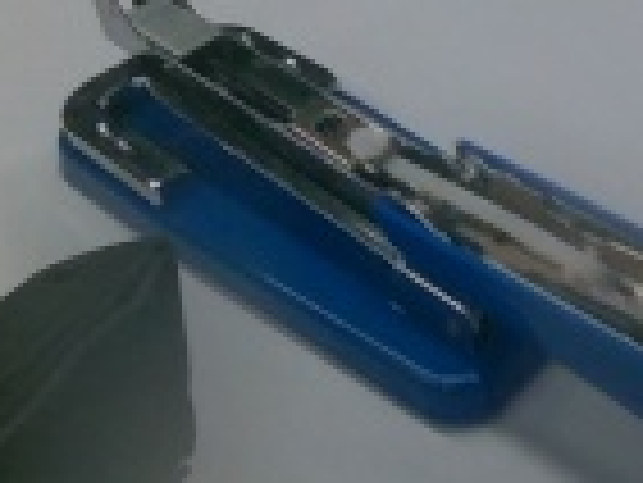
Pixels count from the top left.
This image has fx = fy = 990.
Distance of the stapler @ (499, 266) from the lens in cm?
Answer: about 16.6 cm
Which is closer to the camera if you compare pixel (2, 79) and pixel (335, 207)?
Answer: pixel (335, 207)
Next: pixel (88, 480) or pixel (43, 2), which is closer to the camera?
Answer: pixel (88, 480)
So is pixel (385, 416) further from the camera than 8 cm, would you say?
Answer: yes
which of pixel (248, 453) and pixel (522, 56) does the camera see from farther away
Answer: pixel (522, 56)
Please determine how far apart the stapler @ (499, 266) and pixel (248, 453) are. (in cm)
Answer: about 5.8 cm
how far is pixel (335, 207) from pixel (43, 2) in real life
(in cm)
Answer: about 15.8 cm
